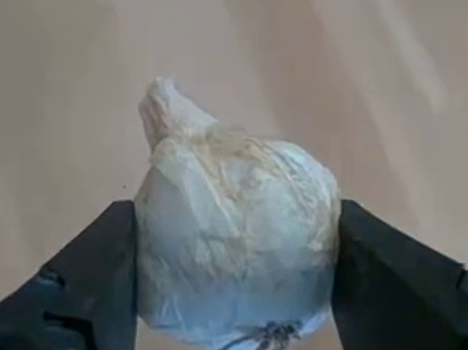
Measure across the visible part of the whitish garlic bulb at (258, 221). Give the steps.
Actual size ~ 3.5 cm
Edges: (137, 217), (337, 225)
Size in pixels = sqrt((337 - 137)**2 + (225 - 217)**2) = 200 px
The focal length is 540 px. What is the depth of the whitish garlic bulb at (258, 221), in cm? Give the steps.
Distance = focal length * actual size / size in pixels = 540 * 3.5 / 200 = 9.4 cm
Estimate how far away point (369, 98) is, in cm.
29.0
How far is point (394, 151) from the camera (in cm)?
28.2
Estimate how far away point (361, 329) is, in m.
0.09
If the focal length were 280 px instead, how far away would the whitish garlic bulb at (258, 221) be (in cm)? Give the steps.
Distance = focal length * actual size / size in pixels = 280 * 3.5 / 200 = 4.9 cm
